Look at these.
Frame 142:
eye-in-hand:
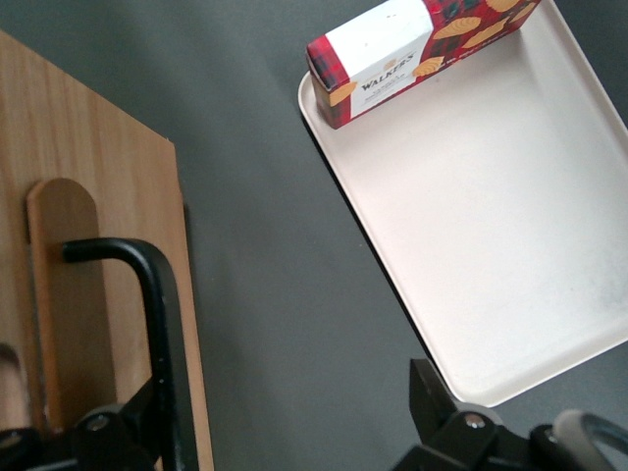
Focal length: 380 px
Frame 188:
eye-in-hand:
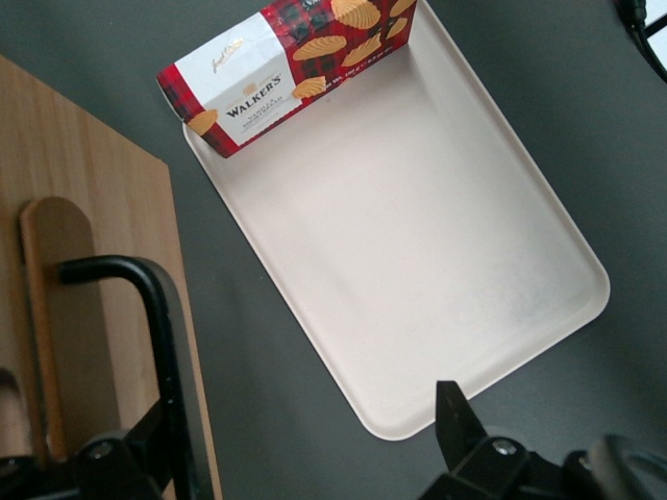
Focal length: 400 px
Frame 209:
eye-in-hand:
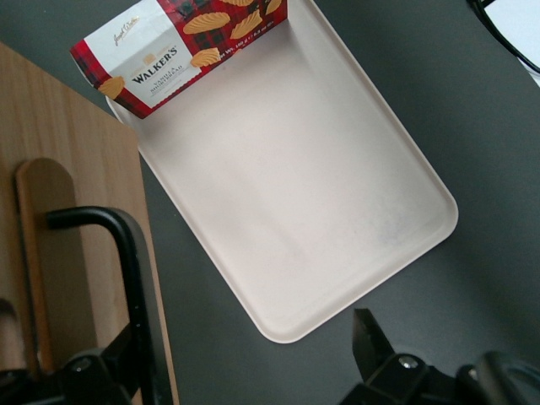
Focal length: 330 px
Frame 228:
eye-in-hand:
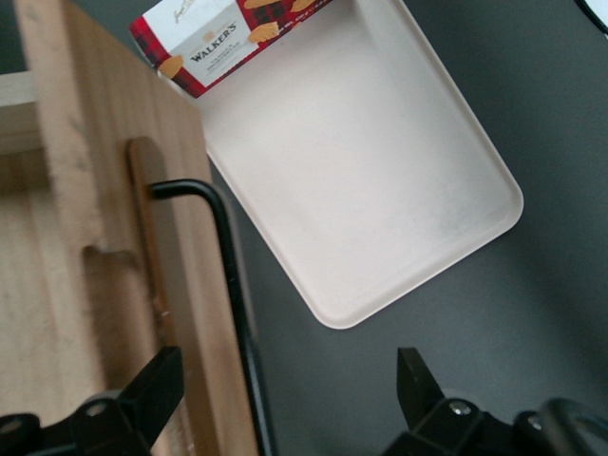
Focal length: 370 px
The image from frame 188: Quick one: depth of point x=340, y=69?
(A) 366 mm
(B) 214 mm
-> (A)
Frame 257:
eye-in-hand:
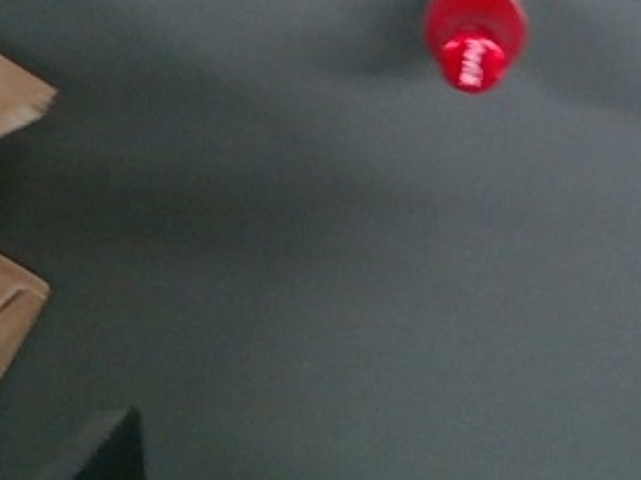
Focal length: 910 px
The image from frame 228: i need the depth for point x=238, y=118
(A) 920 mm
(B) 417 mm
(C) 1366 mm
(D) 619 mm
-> (B)
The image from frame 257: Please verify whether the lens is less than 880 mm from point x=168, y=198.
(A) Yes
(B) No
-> (A)
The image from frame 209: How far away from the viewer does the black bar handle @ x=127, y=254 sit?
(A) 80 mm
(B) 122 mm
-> (B)
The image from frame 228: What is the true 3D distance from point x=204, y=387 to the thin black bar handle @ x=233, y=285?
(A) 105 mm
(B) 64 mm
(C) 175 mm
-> (B)
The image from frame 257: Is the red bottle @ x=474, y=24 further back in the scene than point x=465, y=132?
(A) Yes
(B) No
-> (B)
